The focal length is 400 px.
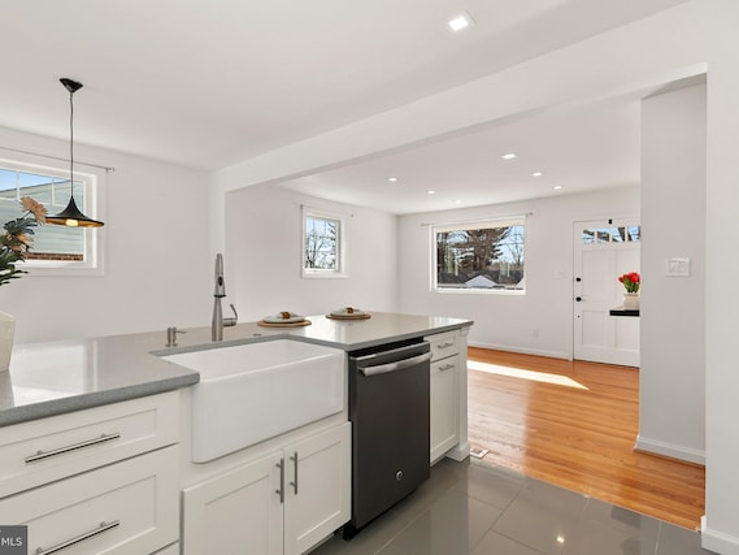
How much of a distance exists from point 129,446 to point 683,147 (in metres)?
3.34

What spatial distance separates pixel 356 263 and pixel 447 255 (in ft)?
5.76

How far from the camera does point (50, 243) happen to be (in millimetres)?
3597

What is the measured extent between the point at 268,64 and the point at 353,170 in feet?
7.50

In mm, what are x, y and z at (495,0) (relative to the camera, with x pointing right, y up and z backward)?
(580, 1282, -1866)

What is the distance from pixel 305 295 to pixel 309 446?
174 inches

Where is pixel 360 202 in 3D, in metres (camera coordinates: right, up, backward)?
(-0.16, 1.24, -6.51)

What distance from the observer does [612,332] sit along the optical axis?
5620 millimetres

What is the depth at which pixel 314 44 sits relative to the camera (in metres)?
2.21

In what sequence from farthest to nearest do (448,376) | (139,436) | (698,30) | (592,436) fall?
1. (592,436)
2. (448,376)
3. (698,30)
4. (139,436)

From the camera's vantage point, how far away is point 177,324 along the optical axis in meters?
4.40

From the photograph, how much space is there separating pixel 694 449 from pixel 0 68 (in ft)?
16.4

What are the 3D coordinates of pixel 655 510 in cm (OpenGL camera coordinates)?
(148, -121, -213)

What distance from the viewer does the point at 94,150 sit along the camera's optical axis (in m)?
3.76

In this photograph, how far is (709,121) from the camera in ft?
5.93

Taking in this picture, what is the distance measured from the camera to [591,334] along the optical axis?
5.80 metres

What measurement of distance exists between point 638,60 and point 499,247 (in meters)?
4.90

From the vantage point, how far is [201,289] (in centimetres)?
461

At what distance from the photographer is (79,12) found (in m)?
1.88

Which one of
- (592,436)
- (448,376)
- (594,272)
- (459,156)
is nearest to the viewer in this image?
(448,376)

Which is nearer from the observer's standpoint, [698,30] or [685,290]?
[698,30]

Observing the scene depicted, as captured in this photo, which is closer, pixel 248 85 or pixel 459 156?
pixel 248 85
